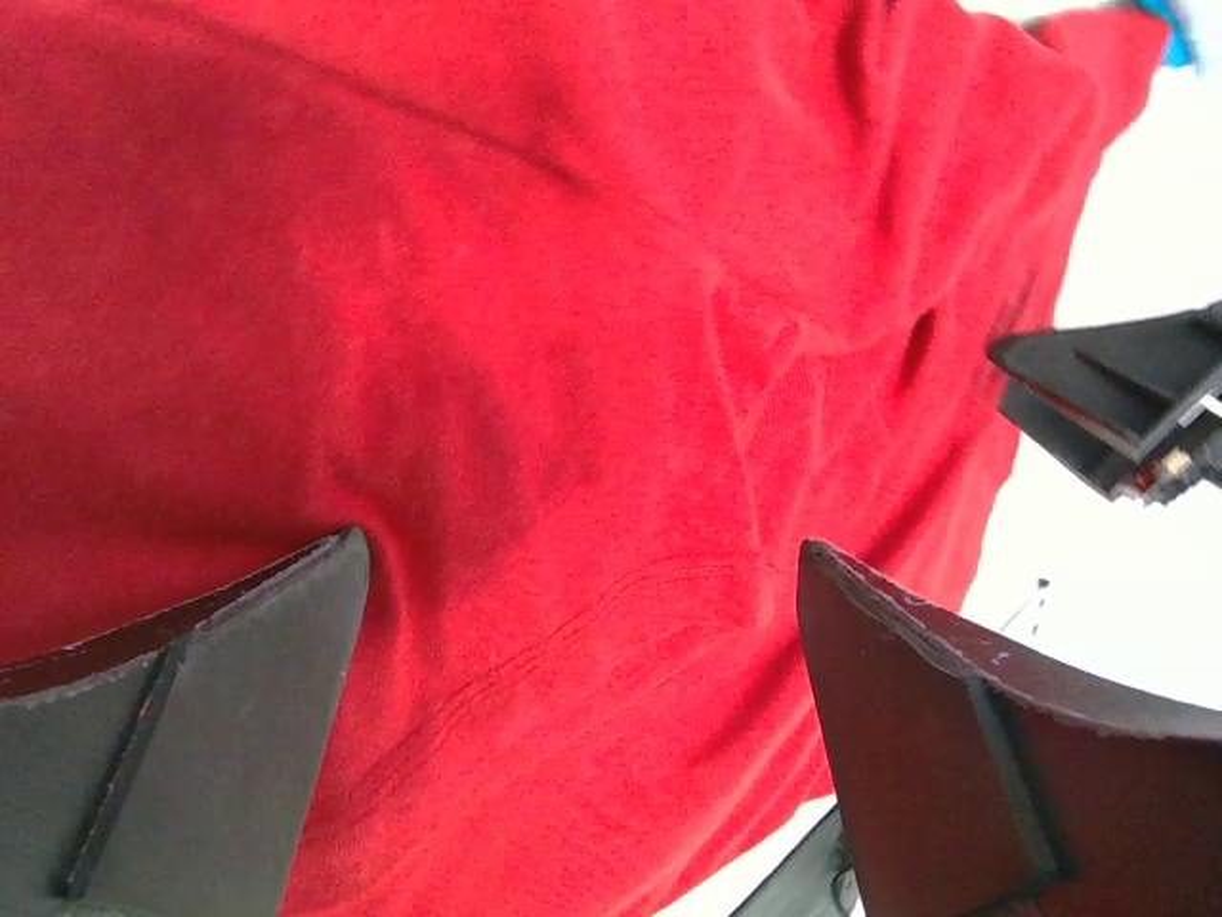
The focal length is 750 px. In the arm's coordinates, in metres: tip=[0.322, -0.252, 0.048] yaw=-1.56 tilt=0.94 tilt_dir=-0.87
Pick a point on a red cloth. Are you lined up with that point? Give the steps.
Red cloth: at (600, 304)
Going straight down, the gripper lands at: (496, 515)
Offset right in the image ≈ 0.033 m
Offset up in the image ≈ 0.043 m
Image right, in the arm's axes = (cos(yaw), sin(yaw)) = (cos(-1.56), sin(-1.56)) = (0.011, -1.000)
Image up, in the arm's axes = (-sin(yaw), cos(yaw)) = (1.000, 0.011)
Move = offset right · image right + offset up · image up = 0.033 · (0.011, -1.000) + 0.043 · (1.000, 0.011) = (0.043, -0.033) m
Target = tip + move = (0.322, -0.252) + (0.043, -0.033) = (0.365, -0.285) m
Distance to move = √(0.043² + (-0.033)²) = 0.054 m
Lined up (within 0.02 m)? 0.054 ≥ 0.02, so no
